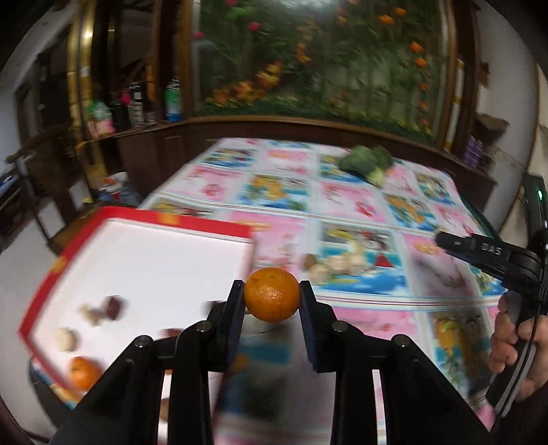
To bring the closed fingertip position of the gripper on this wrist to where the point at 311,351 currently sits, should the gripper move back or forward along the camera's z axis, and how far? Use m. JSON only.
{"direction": "back", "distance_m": 0.060}

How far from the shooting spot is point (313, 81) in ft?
3.415

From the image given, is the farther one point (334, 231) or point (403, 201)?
point (403, 201)

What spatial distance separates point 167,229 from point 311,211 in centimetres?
22.6

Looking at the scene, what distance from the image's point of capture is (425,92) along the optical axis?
894 millimetres

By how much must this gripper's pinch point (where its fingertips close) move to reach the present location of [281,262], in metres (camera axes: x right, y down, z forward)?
(0.012, 0.003, 0.127)

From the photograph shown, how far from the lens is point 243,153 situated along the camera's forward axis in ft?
1.784

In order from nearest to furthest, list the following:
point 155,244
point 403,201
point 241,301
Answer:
1. point 241,301
2. point 155,244
3. point 403,201

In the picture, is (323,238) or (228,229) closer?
(228,229)

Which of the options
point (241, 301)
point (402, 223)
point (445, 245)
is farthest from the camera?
point (402, 223)

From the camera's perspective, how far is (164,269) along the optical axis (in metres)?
0.225

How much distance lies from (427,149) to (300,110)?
0.879 meters

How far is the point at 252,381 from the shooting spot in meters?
0.146

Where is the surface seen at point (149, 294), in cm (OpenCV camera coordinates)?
(-13.4, 6.9, 19.6)

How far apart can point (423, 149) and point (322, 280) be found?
1354mm

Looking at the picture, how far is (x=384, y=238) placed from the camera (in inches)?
11.65

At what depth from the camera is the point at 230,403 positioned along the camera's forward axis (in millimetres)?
129

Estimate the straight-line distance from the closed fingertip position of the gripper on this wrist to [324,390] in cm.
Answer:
11.1

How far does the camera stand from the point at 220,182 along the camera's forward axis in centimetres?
41.3

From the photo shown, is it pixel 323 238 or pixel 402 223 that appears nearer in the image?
pixel 323 238

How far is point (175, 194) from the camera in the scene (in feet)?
1.186

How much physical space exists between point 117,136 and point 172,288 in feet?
5.231

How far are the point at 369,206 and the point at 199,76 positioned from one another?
1.404 metres

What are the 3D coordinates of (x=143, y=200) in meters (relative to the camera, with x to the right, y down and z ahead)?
(-1.047, -0.257, 1.486)

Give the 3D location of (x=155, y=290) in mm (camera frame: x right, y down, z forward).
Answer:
(-129, 65, 202)

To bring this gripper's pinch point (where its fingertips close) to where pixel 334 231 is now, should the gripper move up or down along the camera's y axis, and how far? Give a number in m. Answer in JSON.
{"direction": "up", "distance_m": 0.035}

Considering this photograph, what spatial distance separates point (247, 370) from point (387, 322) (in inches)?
6.01
